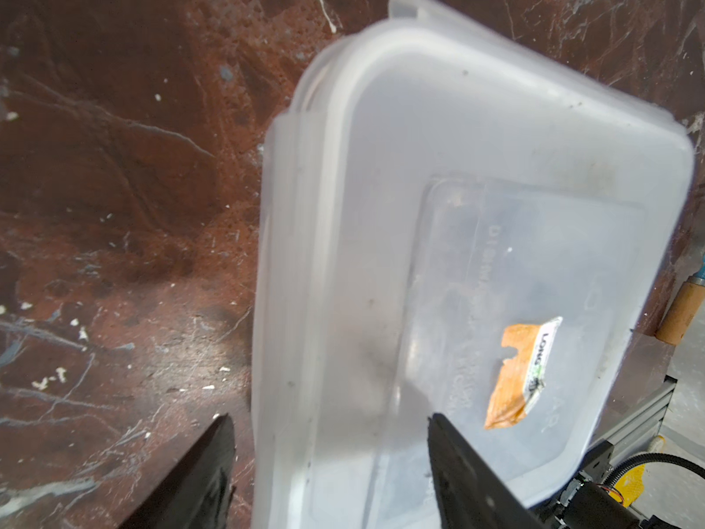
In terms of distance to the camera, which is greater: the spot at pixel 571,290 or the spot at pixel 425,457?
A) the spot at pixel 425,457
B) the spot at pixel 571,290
B)
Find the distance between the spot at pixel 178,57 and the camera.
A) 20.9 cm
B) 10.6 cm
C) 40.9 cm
B)
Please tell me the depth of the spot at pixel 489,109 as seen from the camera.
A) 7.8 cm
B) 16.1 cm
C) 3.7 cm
A)
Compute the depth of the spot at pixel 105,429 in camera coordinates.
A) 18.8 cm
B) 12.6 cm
B)
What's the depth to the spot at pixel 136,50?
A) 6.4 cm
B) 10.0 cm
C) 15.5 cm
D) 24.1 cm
B)
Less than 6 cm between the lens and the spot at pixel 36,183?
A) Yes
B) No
B)
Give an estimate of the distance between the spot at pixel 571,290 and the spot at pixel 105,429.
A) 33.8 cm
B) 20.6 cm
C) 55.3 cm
B)
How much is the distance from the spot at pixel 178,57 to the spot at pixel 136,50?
1.3 cm
